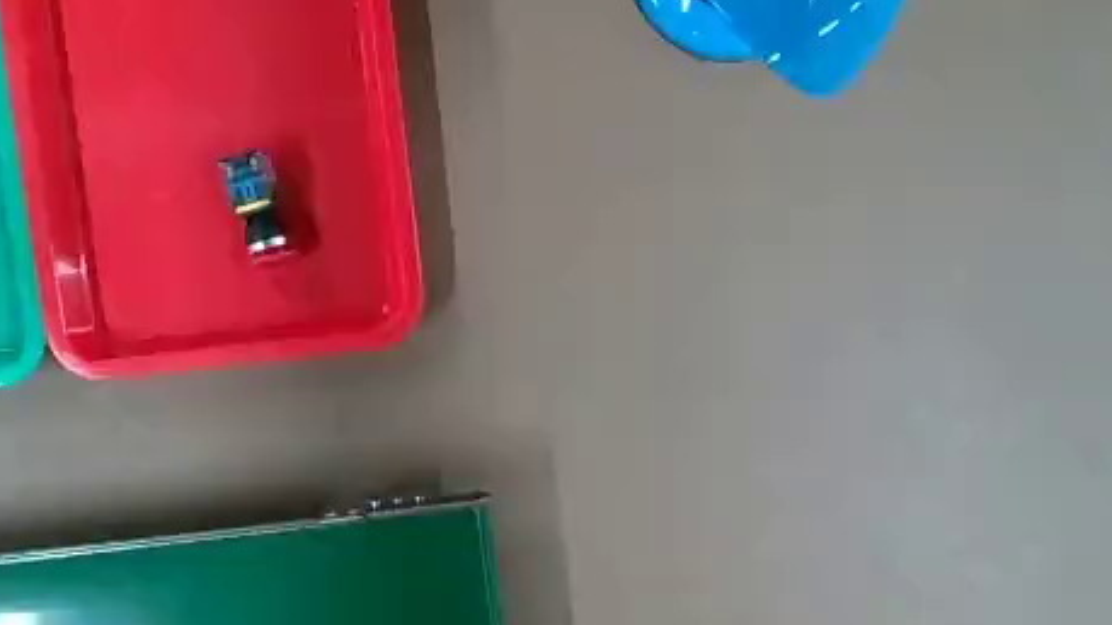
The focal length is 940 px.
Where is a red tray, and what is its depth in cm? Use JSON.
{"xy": [195, 10], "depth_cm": 65.2}
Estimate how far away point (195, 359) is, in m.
0.645
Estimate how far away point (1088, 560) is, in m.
0.669
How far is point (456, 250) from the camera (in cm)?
66.3
